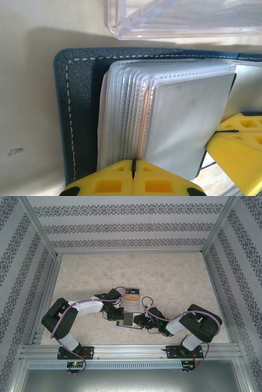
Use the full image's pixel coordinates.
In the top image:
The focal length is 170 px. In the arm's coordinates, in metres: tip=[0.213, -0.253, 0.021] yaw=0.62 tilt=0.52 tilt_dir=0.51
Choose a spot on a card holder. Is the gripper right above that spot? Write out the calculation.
Card holder: pixel (80, 109)
Going straight down, the gripper lands at: (124, 156)
Gap right in the picture: about -0.022 m
Gap up in the picture: about 0.039 m
Picture right, in the arm's axes = (cos(yaw), sin(yaw)) = (cos(0.62), sin(0.62)) = (0.814, 0.581)
Picture up, in the arm's axes = (-sin(yaw), cos(yaw)) = (-0.581, 0.814)
Move = gap right * picture right + gap up * picture up = -0.022 * (0.814, 0.581) + 0.039 * (-0.581, 0.814) = (-0.041, 0.019) m
Goal = tip + move = (0.213, -0.253) + (-0.041, 0.019) = (0.172, -0.234) m
Length of the move = sqrt((-0.041)^2 + 0.019^2) = 0.045 m
Lined up (within 0.02 m)? 0.045 >= 0.02, so no
